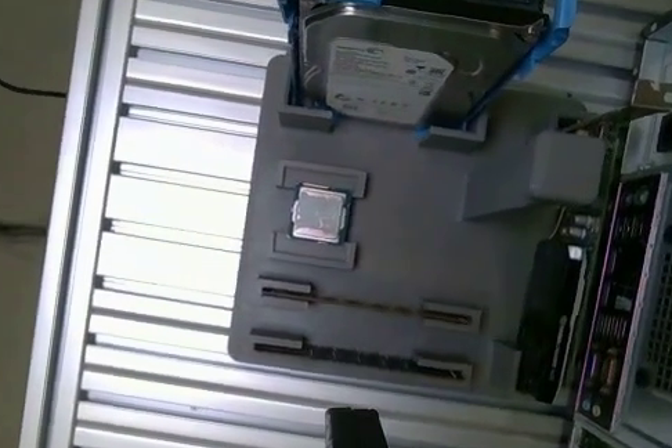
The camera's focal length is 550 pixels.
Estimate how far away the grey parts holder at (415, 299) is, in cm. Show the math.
Actual size ≈ 16.3 cm
Edges: (396, 381), (432, 132)
Apparent size = √((432 − 396)² + (381 − 132)²) = 252 px
Depth = focal length × actual size / apparent size = 550 × 16.3 / 252 = 35.6 cm
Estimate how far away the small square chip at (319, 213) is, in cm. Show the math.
Actual size ≈ 3.6 cm
Edges: (291, 209), (347, 218)
Apparent size = √((347 − 291)² + (218 − 209)²) = 57 px
Depth = focal length × actual size / apparent size = 550 × 3.6 / 57 = 34.7 cm
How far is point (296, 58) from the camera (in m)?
0.278
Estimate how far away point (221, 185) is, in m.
0.370
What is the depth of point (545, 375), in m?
0.301
